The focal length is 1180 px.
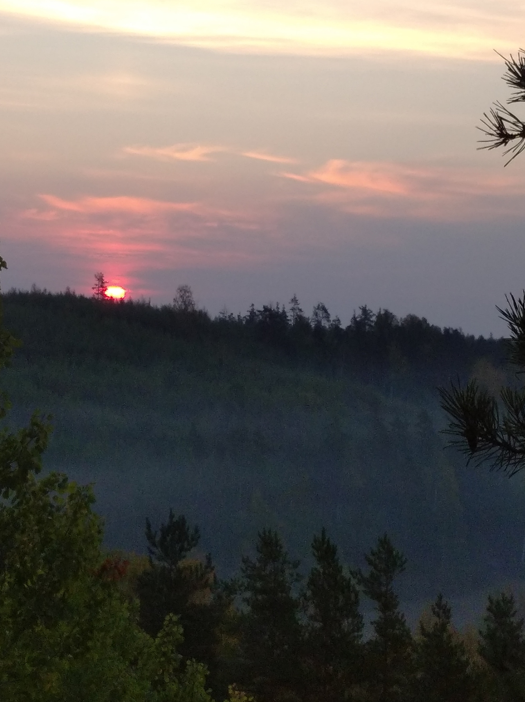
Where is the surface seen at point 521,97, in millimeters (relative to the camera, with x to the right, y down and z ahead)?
(2022, -1978, 9164)

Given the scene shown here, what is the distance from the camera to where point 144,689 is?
20128mm

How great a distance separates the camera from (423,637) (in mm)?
45670

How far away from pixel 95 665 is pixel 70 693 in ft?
6.05

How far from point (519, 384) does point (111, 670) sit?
32.1 feet

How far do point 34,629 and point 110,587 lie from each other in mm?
3596

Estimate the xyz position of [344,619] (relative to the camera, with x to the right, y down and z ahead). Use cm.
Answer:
(312, 1021, 4543)

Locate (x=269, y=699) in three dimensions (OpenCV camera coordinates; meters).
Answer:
(0.26, 13.11, 44.98)

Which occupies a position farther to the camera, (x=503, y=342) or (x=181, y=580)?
(x=181, y=580)

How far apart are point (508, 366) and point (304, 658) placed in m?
37.6

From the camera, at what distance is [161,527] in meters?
46.2

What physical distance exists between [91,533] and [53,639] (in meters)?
1.27

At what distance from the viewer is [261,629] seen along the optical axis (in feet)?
146

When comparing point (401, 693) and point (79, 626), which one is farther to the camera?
point (401, 693)

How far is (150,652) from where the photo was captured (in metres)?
24.0

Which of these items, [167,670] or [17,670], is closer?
[17,670]

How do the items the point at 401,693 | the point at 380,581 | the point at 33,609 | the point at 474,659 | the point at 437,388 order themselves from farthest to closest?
1. the point at 474,659
2. the point at 380,581
3. the point at 401,693
4. the point at 33,609
5. the point at 437,388

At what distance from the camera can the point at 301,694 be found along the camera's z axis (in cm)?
4497

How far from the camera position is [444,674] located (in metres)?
40.6

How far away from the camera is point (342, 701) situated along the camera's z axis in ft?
147

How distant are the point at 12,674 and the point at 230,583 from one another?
4282 cm

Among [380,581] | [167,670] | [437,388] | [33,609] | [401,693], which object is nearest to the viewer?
[437,388]

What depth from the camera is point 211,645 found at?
42.0 m
